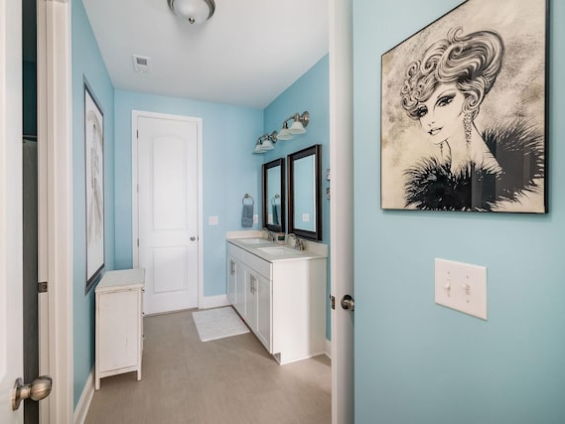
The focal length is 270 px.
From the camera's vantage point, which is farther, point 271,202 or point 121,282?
point 271,202

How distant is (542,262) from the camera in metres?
0.59

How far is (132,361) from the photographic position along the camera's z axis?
6.44ft

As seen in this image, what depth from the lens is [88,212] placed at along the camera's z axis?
1.76m

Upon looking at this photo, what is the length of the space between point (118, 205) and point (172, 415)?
88.1 inches

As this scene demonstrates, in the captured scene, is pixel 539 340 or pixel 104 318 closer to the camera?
pixel 539 340

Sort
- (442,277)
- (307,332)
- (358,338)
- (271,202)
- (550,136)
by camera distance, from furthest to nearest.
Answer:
(271,202)
(307,332)
(358,338)
(442,277)
(550,136)

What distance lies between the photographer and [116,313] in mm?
1906

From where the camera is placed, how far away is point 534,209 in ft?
1.93

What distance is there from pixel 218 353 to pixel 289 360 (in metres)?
0.62

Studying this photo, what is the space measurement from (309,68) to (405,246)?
7.73ft

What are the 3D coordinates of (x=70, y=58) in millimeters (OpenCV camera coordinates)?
(-1064, -769, 1307)

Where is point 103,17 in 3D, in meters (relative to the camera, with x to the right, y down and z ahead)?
(-1.26, -1.37, 1.85)

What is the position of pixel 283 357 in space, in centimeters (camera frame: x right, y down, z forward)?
(0, 121, 227)

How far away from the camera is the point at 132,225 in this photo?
3.08m

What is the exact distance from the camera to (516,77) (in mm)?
612

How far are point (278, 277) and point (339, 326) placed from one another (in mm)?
1126

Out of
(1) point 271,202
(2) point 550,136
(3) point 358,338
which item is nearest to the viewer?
(2) point 550,136

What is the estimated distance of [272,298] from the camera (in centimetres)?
222

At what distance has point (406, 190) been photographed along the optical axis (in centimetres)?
86

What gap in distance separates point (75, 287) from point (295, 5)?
222 centimetres

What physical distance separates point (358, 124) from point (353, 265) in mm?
584

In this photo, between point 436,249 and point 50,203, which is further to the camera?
point 50,203
